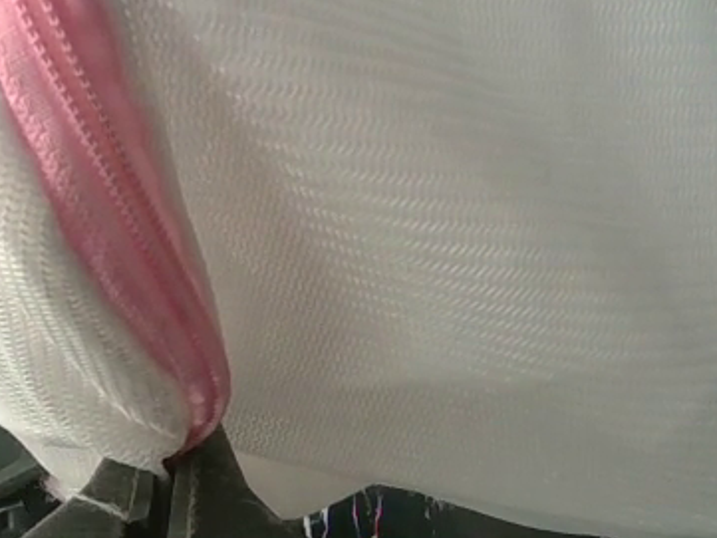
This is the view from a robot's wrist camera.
Which sits in front relative to the camera, point (x=304, y=533) or point (x=322, y=128)?
(a) point (x=322, y=128)
(b) point (x=304, y=533)

a

what's the real distance point (x=304, y=533) to point (x=267, y=427)
(a) 43.4 inches
(b) 5.3 inches
(c) 21.5 inches
(d) 10.6 inches

d

What's the z-distance of point (x=281, y=423) from the camera?
(a) 5.7 inches
(b) 2.1 inches
(c) 3.5 inches
(d) 9.3 inches

a

So how far away from us is point (x=259, y=513) in this picture?
(a) 2.0 inches
(b) 1.1 inches
(c) 0.6 inches
(d) 3.8 inches

d

Depth to point (x=312, y=171), please.
(a) 5.0 inches
(b) 7.8 inches
(c) 12.2 inches

a

